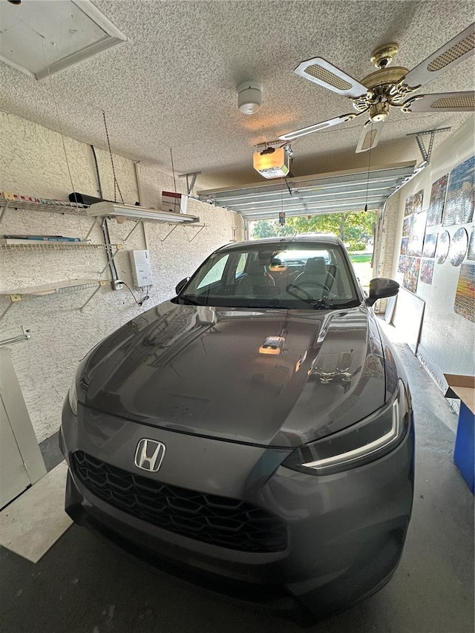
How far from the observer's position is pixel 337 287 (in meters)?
1.67

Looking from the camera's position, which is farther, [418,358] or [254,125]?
[418,358]

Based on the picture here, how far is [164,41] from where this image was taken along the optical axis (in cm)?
127

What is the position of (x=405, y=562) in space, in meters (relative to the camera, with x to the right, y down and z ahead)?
(0.77, 1.13, 1.14)

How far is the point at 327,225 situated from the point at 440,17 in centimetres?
739

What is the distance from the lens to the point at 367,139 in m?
2.21

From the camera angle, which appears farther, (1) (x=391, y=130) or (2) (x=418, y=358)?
(2) (x=418, y=358)

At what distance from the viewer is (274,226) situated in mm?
7547

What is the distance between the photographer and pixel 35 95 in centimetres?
163

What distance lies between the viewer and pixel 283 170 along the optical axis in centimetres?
270

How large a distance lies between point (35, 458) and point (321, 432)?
1.93m

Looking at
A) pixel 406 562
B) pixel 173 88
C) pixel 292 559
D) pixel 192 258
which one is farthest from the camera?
pixel 192 258

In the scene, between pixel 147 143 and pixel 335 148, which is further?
pixel 335 148

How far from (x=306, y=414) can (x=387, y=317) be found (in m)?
4.71

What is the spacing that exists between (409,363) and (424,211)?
6.41 ft

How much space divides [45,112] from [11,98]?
225 mm

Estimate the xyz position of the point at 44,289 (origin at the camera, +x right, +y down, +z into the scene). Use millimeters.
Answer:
(-1393, -192, 1792)

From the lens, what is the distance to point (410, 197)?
152 inches

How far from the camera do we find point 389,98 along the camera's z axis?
1570mm

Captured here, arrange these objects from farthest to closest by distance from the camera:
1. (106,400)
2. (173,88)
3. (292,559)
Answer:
(173,88), (106,400), (292,559)

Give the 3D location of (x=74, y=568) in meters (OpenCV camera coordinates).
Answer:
(-0.77, 1.19, 1.18)

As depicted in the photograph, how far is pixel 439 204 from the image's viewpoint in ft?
8.97

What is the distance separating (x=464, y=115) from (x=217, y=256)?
2632mm
